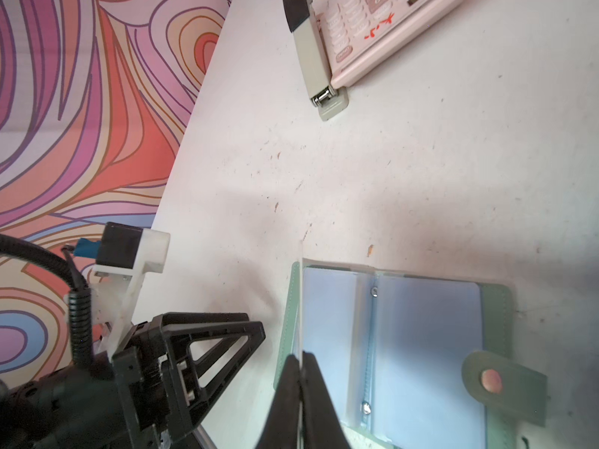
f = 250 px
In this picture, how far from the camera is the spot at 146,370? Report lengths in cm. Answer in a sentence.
In camera coordinates, the spot at 146,370 has a depth of 17.4 cm.
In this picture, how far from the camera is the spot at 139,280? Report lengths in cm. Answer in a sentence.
In camera coordinates, the spot at 139,280 has a depth of 19.1 cm.
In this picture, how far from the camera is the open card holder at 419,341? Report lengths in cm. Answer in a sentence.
In camera coordinates, the open card holder at 419,341 has a depth of 16.0 cm.
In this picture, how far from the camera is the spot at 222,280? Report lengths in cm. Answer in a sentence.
In camera coordinates, the spot at 222,280 has a depth of 31.0 cm.
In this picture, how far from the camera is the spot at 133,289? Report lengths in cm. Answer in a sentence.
In camera coordinates, the spot at 133,289 has a depth of 18.5 cm.
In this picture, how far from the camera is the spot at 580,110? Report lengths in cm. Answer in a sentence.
In camera coordinates, the spot at 580,110 has a depth of 14.8 cm.
